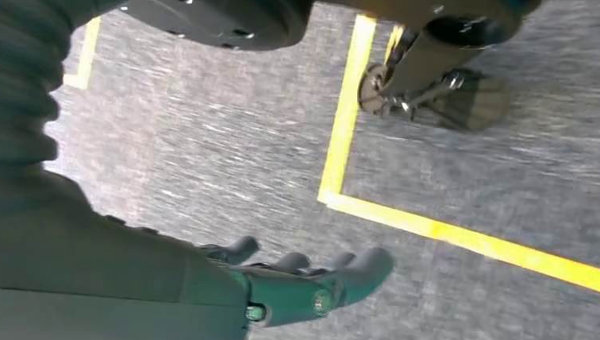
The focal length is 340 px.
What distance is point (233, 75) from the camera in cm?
57.5

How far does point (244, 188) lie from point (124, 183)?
1.011 ft

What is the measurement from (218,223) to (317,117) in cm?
24.7

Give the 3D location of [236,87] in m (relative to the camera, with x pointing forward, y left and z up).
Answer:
(0.570, 0.106, 0.138)

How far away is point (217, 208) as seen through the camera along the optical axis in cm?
58.0

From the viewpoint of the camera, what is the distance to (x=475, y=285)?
40.2 centimetres

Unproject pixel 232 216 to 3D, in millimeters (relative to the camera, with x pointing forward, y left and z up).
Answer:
(565, 113, -77)

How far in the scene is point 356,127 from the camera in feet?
1.557

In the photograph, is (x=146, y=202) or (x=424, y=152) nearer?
(x=424, y=152)

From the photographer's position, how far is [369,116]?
0.467 metres

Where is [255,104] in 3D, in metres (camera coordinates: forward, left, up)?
(0.551, 0.072, 0.106)

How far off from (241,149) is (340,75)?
0.646 feet

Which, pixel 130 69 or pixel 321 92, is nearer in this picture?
pixel 321 92

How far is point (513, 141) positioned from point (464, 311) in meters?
0.205

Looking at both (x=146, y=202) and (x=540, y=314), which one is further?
(x=146, y=202)

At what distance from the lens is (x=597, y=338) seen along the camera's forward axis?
354mm

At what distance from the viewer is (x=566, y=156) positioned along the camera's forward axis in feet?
1.214

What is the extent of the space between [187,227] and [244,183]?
149mm

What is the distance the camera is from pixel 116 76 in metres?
0.722

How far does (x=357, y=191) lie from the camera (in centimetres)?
47.1

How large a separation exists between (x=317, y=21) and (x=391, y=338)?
0.451 metres
